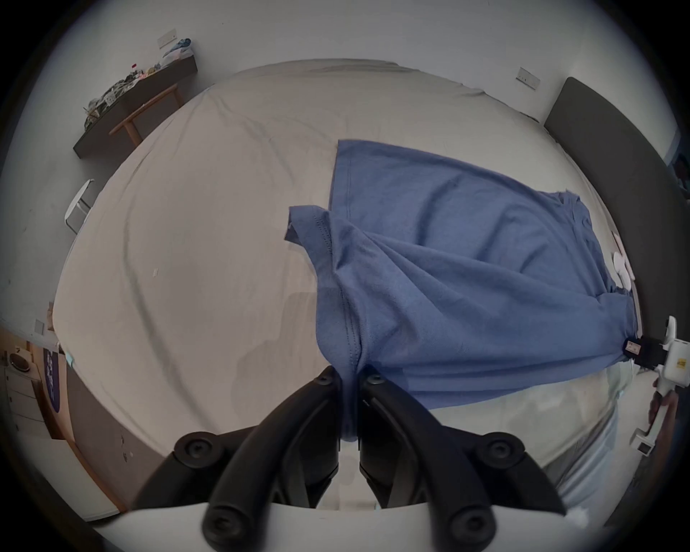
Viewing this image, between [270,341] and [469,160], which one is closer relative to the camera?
[270,341]

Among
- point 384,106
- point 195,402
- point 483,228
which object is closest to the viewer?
point 195,402

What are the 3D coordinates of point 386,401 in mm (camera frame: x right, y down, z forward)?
(16, 49, 70)

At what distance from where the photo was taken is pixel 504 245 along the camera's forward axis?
210 millimetres

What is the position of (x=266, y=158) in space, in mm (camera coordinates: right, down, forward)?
(-120, -181, 264)

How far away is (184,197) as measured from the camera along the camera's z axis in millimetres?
233

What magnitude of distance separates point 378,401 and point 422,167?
11.55 inches

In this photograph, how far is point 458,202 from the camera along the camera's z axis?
230 mm

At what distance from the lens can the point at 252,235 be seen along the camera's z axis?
20.7cm

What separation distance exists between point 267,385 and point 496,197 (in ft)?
1.232

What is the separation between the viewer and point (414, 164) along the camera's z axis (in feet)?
0.841

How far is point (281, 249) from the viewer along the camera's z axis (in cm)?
20.1

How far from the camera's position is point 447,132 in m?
0.331

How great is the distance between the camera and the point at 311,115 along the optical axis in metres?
0.328

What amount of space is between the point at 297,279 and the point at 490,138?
0.576m

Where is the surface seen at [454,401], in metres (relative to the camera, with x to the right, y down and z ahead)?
(0.100, 0.114, 0.147)

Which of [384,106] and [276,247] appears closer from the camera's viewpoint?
[276,247]

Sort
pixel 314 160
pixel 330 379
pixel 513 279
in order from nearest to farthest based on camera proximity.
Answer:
pixel 330 379
pixel 513 279
pixel 314 160

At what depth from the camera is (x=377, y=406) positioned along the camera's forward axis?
7.1 centimetres

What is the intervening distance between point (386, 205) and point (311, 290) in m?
0.128

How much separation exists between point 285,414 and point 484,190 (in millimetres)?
346

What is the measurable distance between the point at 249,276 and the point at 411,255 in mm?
158

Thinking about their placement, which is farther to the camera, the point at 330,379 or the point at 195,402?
the point at 195,402
